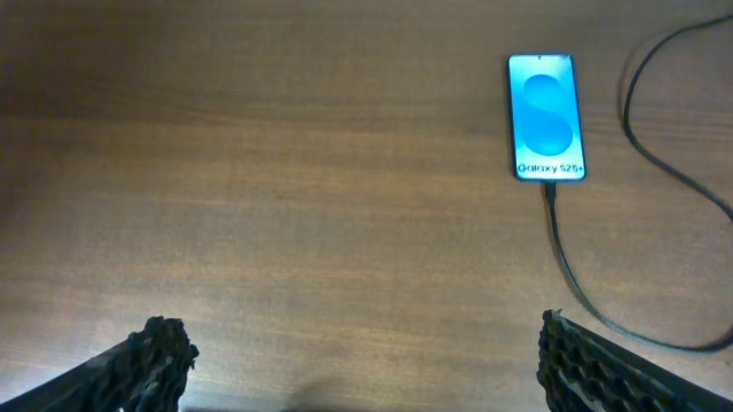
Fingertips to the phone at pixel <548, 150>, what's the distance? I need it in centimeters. 38.2 cm.
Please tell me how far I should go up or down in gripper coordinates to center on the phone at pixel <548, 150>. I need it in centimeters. Down by 5.2 cm.
